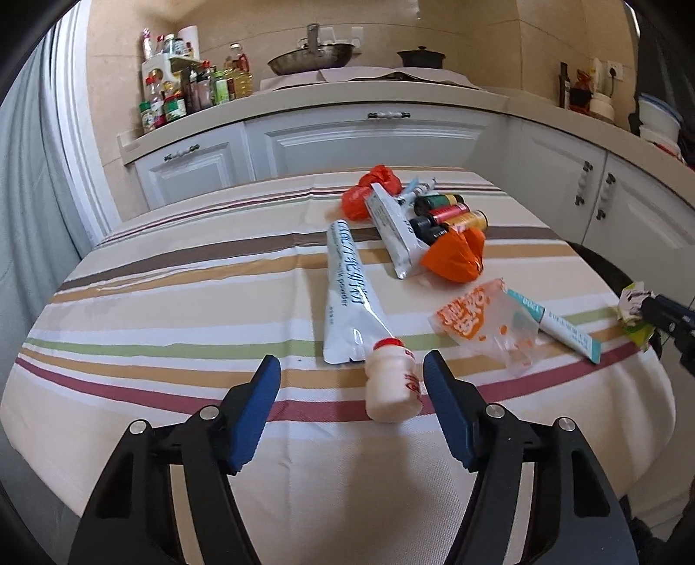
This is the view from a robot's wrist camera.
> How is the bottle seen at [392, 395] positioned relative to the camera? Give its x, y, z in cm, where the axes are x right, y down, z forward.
(1.7, 4.3, 10.4)
